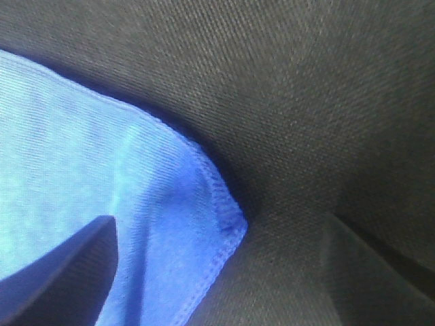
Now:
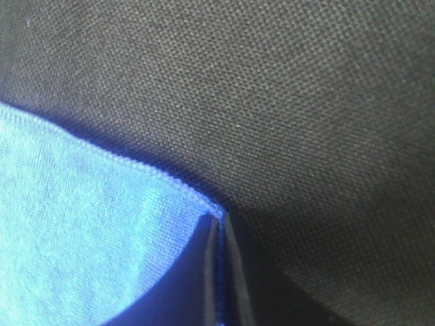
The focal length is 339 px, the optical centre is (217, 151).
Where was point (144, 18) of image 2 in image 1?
out of view
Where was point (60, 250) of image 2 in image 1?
[48, 188]
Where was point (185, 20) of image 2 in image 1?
out of view
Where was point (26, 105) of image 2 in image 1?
[16, 48]
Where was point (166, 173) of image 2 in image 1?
[148, 113]
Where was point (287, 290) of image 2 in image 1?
on the gripper
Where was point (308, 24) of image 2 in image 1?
out of view
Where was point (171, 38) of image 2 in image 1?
out of view
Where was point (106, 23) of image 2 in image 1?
out of view
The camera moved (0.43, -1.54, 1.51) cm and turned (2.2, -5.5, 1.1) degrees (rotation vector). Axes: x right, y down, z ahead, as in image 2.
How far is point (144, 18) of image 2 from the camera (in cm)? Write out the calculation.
In image 1: out of view, so can't triangulate
Depth by eye ≈ 10.6 cm
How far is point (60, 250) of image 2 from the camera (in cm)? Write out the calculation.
In image 1: (48, 188)
Lens distortion: small
With the camera's turn undone = (48, 188) rotated by (-2.2, 5.5, -1.1) degrees = (87, 202)
Disparity in y = 202 - 250 = -48 px
Pixels from centre = 202 - 151 = 51 px
Depth = (focal length · move down - pixels from centre · move ahead) / disparity = (339 · (-1.54) - 51 · 1.51) / (-48) = (-522.06 - 77.01) / (-48) = -599.07 / (-48) = 12.5 cm
